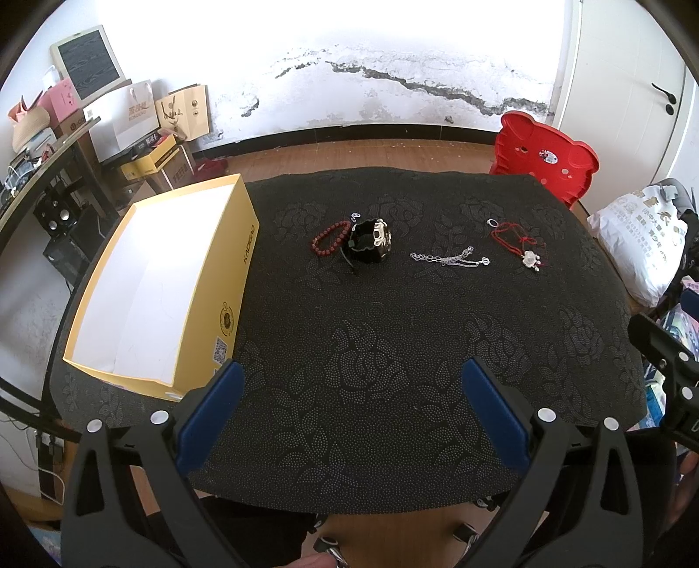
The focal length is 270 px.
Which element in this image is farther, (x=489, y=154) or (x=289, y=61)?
(x=489, y=154)

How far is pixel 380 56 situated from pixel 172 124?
1269 millimetres

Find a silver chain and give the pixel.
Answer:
(450, 259)

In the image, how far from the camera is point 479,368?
96mm

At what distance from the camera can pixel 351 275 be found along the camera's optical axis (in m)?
0.367

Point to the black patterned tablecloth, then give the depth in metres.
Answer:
[371,332], 0.317 metres

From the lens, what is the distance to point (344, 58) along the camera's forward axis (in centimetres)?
108.4

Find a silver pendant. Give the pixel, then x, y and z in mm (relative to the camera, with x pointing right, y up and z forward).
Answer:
[531, 259], at (287, 38, 356)

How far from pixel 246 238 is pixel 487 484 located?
0.448 meters

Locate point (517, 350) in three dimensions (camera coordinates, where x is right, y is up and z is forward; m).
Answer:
(0.213, -0.085, 0.287)

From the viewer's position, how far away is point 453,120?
4.519 ft

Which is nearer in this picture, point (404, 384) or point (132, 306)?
point (404, 384)

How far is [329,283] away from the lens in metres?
0.362

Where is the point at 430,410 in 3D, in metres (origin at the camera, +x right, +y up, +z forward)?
(0.087, -0.137, 0.259)

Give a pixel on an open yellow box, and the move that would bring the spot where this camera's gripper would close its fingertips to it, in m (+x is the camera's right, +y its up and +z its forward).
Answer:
(153, 284), offset (-0.343, 0.033, 0.246)

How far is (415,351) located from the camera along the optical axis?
0.300 meters

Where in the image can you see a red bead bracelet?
(330, 238)

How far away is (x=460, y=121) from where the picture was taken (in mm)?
1374

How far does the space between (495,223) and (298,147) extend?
1.446 m

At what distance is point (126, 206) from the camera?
2.908 ft

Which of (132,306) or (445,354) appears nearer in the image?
(445,354)

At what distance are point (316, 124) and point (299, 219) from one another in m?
1.316
